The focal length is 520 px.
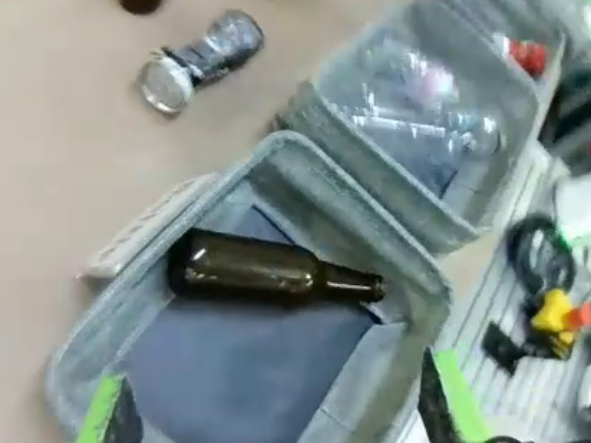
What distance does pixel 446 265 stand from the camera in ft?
1.850

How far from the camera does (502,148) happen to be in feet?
1.991

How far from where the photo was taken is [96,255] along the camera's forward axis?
391mm

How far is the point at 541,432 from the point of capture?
0.723m

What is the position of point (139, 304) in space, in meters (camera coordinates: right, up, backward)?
(-0.120, -0.064, -0.387)

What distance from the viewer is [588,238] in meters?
0.875

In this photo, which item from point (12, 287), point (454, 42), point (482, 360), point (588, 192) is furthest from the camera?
point (588, 192)

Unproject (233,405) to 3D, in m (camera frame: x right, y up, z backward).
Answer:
(-0.048, -0.146, -0.393)

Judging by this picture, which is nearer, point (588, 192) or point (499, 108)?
point (499, 108)

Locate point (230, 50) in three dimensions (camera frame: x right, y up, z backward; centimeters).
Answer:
(-6.1, 16.7, -48.6)

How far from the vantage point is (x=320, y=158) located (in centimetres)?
43.8

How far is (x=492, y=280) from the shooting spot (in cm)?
79.6

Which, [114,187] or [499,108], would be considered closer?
[114,187]

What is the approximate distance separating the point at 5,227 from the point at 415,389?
1.153ft

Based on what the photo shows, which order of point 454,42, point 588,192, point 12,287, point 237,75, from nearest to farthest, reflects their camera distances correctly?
1. point 12,287
2. point 237,75
3. point 454,42
4. point 588,192

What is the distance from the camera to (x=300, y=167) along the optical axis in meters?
0.447

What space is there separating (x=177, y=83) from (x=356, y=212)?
0.631 ft

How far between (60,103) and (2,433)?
11.28 inches

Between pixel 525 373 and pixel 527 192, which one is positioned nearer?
pixel 525 373

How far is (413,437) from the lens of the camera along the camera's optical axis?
0.619m

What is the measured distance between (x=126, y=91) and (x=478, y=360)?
0.595m

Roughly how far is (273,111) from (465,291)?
291 millimetres

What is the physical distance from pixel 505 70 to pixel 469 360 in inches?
15.90
